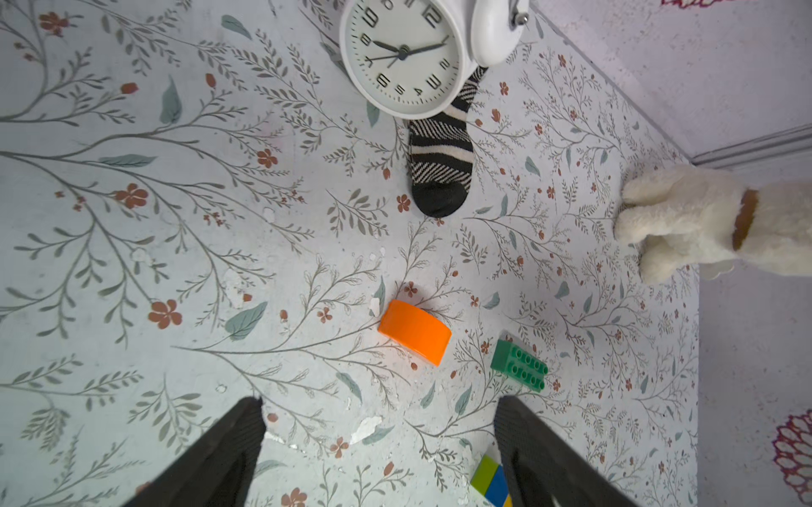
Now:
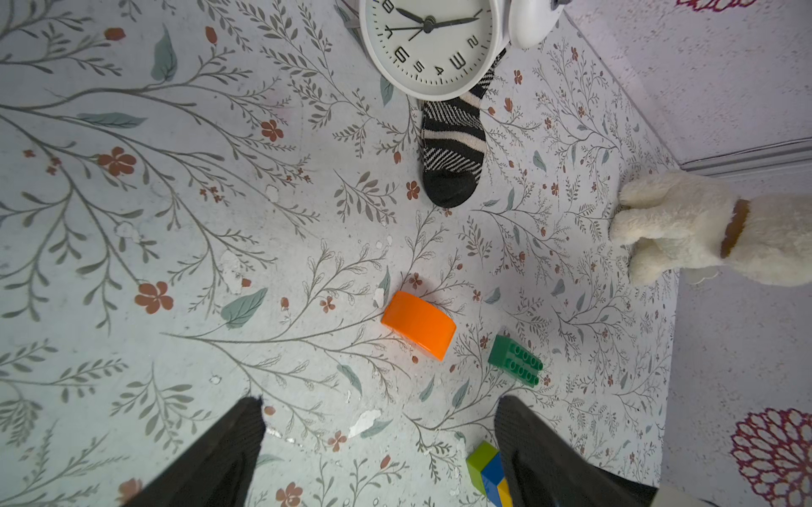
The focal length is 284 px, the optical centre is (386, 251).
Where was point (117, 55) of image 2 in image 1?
[131, 105]
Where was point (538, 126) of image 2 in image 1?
[528, 133]
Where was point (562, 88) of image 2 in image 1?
[551, 95]
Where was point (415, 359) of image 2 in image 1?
[414, 366]
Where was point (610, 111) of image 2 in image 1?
[606, 112]
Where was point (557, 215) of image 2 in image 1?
[555, 218]
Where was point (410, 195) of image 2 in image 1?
[401, 208]
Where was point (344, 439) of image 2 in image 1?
[346, 445]
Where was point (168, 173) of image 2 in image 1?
[176, 203]
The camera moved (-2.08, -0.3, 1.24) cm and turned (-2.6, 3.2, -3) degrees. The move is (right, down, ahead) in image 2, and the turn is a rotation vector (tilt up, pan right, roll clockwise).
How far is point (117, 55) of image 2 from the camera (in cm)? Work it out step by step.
Same point in image 1: (131, 105)
Lens distortion: small, but non-square pixels can throw off triangulation
Depth ≈ 16.2 cm
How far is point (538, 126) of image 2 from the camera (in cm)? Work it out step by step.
Same point in image 1: (528, 133)
Lens distortion: small
Without the rotation = (528, 133) rotated by (2.6, -3.2, 3) degrees = (517, 128)
Parallax in x = 517 − 538 = -21 px
Pixels from centre = 517 − 386 = 131 px
Depth = (focal length × move right − pixels from centre × move ahead) ÷ parallax = (284 × (-2.08) − 131 × 1.24) ÷ (-21) = (-590.72 − 162.44) ÷ (-21) = -753.16 ÷ (-21) = 35.9 cm
